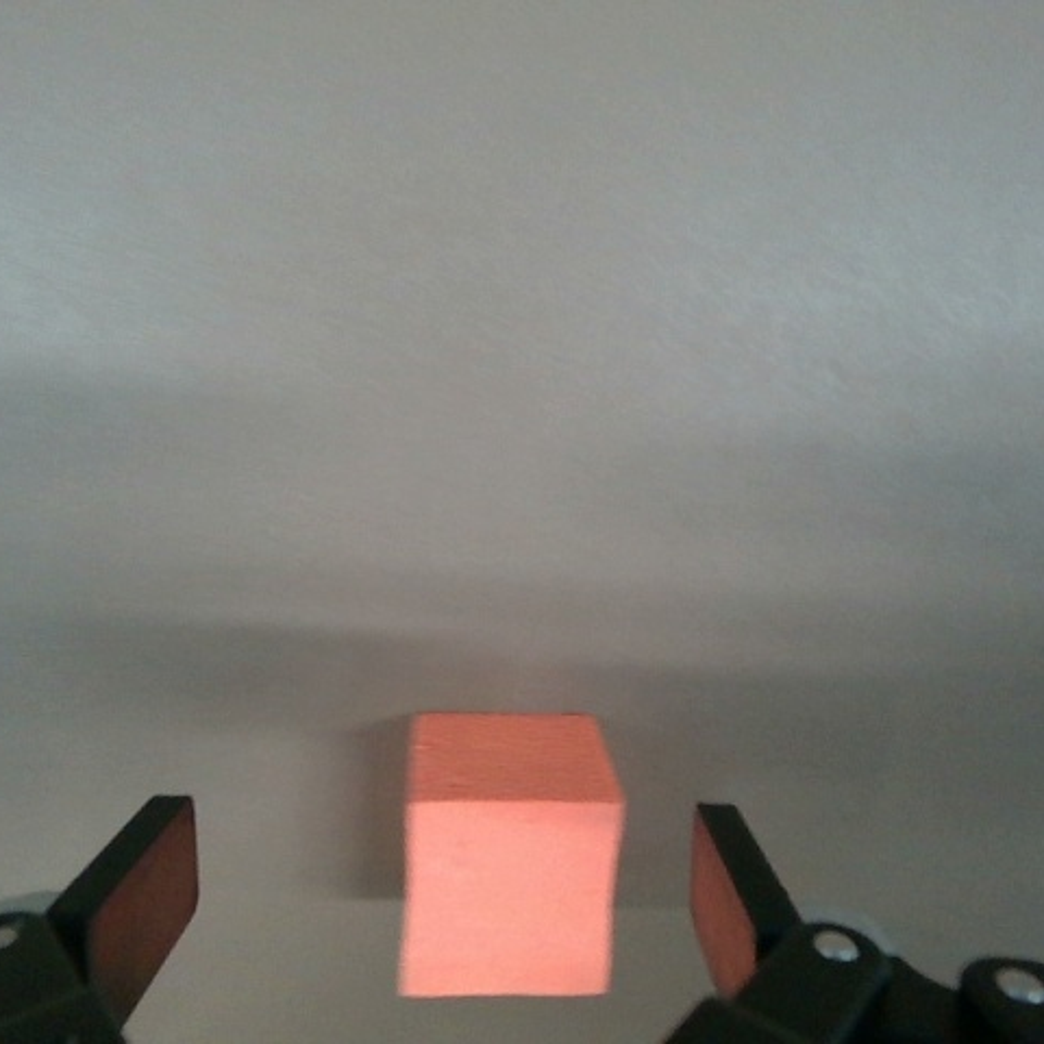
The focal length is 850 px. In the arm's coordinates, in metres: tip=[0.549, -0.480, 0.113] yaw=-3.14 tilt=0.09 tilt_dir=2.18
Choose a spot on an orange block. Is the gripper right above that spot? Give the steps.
Orange block: pixel (507, 862)
Spot straight below the gripper: (449, 664)
Offset right in the picture ~ 0.015 m
Offset up in the picture ~ -0.040 m
Picture right, in the arm's axes = (cos(yaw), sin(yaw)) = (cos(-3.14), sin(-3.14)) = (-1.000, -0.002)
Picture up, in the arm's axes = (-sin(yaw), cos(yaw)) = (0.002, -1.000)
Move = offset right * picture right + offset up * picture up = 0.015 * (-1.000, -0.002) + (-0.040) * (0.002, -1.000) = (-0.015, 0.040) m
New position = tip + move = (0.549, -0.480) + (-0.015, 0.040) = (0.534, -0.440) m
Distance to move = sqrt((-0.015)**2 + 0.040**2) = 0.043 m
Lined up (within 0.02 m)? 0.043 >= 0.02, so no
